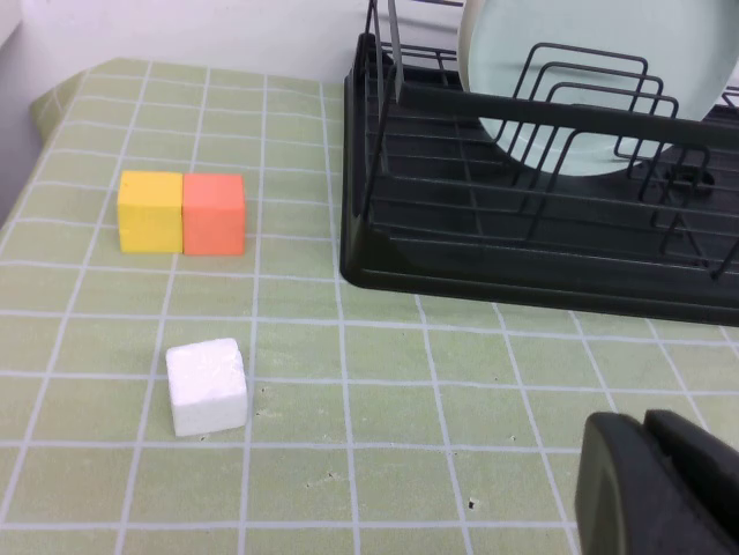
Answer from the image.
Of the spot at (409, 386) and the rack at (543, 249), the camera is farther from the rack at (543, 249).
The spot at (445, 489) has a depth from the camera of 13.2 inches.
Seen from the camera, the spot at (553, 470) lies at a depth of 13.9 inches.
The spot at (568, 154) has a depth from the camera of 20.9 inches.
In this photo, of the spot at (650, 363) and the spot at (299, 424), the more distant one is the spot at (650, 363).
